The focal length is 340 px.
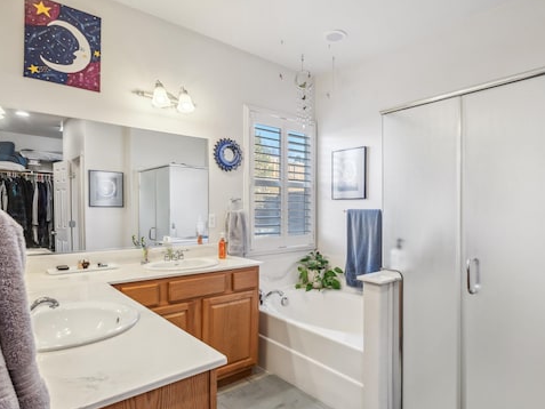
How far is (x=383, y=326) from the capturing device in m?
1.72

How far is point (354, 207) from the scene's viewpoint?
333 cm

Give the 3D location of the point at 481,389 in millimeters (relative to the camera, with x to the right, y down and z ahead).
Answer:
(970, 856, 1450)

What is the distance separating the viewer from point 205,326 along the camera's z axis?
2.36 m

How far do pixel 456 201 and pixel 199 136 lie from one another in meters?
2.16

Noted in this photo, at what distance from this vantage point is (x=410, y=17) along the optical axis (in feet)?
8.30

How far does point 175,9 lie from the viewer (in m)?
2.66

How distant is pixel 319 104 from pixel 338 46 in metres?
0.78

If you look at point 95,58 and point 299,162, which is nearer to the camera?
point 95,58

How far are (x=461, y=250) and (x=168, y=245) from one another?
211 cm

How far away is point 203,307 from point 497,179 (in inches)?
76.0

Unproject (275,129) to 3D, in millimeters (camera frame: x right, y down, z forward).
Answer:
(47, -758, 3469)

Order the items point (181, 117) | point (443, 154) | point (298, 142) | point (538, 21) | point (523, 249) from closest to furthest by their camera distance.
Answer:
point (523, 249) < point (443, 154) < point (538, 21) < point (181, 117) < point (298, 142)

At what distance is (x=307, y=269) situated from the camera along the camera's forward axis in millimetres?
3498

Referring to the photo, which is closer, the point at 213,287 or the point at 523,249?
the point at 523,249

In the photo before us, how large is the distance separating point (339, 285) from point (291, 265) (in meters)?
0.54

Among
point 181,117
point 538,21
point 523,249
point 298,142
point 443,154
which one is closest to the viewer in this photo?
point 523,249

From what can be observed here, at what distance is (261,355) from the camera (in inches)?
108

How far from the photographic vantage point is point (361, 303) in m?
2.99

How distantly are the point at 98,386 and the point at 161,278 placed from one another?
140cm

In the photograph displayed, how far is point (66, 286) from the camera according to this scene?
182 centimetres

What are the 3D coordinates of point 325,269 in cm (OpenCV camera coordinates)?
(56, 68, 349)

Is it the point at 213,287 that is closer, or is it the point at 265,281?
the point at 213,287
